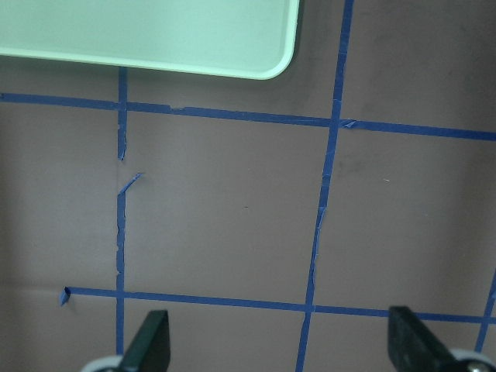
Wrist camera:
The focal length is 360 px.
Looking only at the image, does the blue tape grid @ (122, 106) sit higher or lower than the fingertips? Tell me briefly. The blue tape grid @ (122, 106) is higher in the image.
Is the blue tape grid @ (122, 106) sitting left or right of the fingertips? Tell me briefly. Compared with the jaws, the blue tape grid @ (122, 106) is off to the left.
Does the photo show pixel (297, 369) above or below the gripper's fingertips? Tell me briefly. Pixel (297, 369) appears below the gripper's fingertips in the photo.
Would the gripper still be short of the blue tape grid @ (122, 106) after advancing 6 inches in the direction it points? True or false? True
